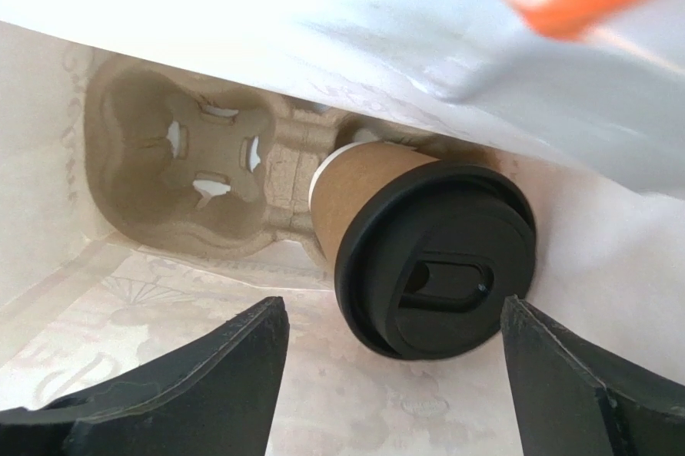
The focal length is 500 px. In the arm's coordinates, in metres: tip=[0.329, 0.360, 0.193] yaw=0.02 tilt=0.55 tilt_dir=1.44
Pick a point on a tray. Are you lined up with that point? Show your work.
Tray: pixel (181, 166)
Where the gripper would land: (386, 266)
Error right in the picture ~ -0.116 m
Error up in the picture ~ 0.015 m
Picture right, in the arm's axes = (cos(yaw), sin(yaw)) = (cos(0.02), sin(0.02)) = (1.000, 0.020)
Picture up, in the arm's axes = (-sin(yaw), cos(yaw)) = (-0.020, 1.000)
Move = error right * picture right + error up * picture up = -0.116 * (1.000, 0.020) + 0.015 * (-0.020, 1.000) = (-0.116, 0.013) m
Target = tip + move = (0.329, 0.360) + (-0.116, 0.013) = (0.213, 0.373) m
Length of the move = sqrt((-0.116)**2 + 0.013**2) = 0.117 m
Lined up (within 0.02 m)? 0.117 >= 0.02, so no
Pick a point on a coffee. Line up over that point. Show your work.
Coffee: pixel (424, 263)
Where the gripper would land: (386, 266)
Error right in the picture ~ 0.015 m
Error up in the picture ~ -0.001 m
Picture right, in the arm's axes = (cos(yaw), sin(yaw)) = (cos(0.02), sin(0.02)) = (1.000, 0.020)
Picture up, in the arm's axes = (-sin(yaw), cos(yaw)) = (-0.020, 1.000)
Move = error right * picture right + error up * picture up = 0.015 * (1.000, 0.020) + (-0.001) * (-0.020, 1.000) = (0.015, -0.001) m
Target = tip + move = (0.329, 0.360) + (0.015, -0.001) = (0.344, 0.359) m
Length of the move = sqrt(0.015**2 + (-0.001)**2) = 0.015 m
Lined up before the move (within 0.02 m)? 0.015 < 0.02, so yes
